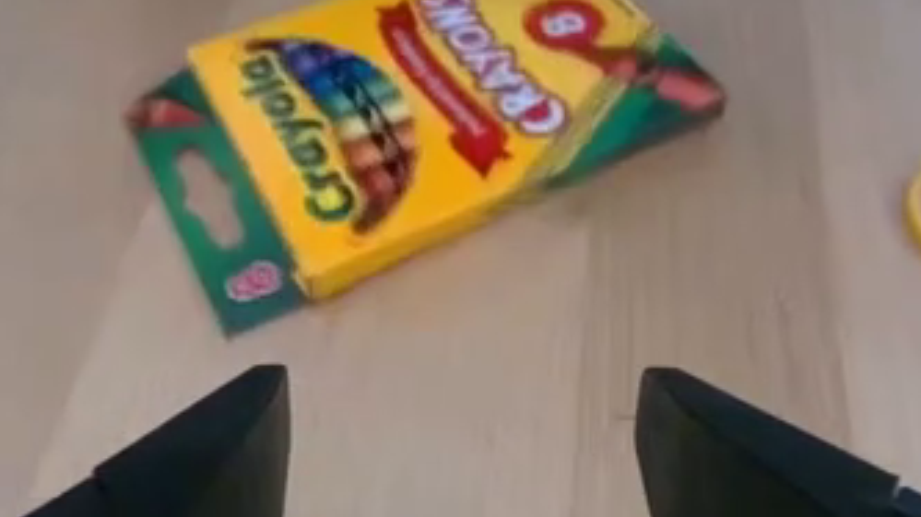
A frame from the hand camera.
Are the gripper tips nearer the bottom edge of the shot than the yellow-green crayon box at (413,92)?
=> yes
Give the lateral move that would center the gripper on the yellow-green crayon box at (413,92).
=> 0.3cm left
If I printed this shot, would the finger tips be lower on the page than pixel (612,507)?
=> no
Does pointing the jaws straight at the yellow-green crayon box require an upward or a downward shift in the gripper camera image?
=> up
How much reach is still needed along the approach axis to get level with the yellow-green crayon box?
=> approx. 9.7cm
